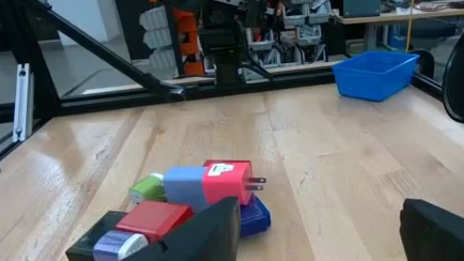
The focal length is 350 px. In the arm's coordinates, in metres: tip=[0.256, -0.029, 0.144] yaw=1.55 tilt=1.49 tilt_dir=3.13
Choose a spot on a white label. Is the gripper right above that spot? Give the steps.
White label: pixel (220, 168)
Going straight down, the gripper lands: below the picture
Gap right in the picture ≈ -0.083 m
Gap up in the picture ≈ 0.212 m
Picture right, in the arm's axes = (cos(yaw), sin(yaw)) = (cos(1.55), sin(1.55)) = (0.021, 1.000)
Picture up, in the arm's axes = (-sin(yaw), cos(yaw)) = (-1.000, 0.021)
Move = gap right × picture right + gap up × picture up = -0.083 × (0.021, 1.000) + 0.212 × (-1.000, 0.021) = (-0.214, -0.079) m
New position = tip + move = (0.256, -0.029) + (-0.214, -0.079) = (0.042, -0.108) m
Length of the move = √((-0.214)² + (-0.079)²) = 0.228 m
Lined up (within 0.02 m)? 0.228 ≥ 0.02, so no
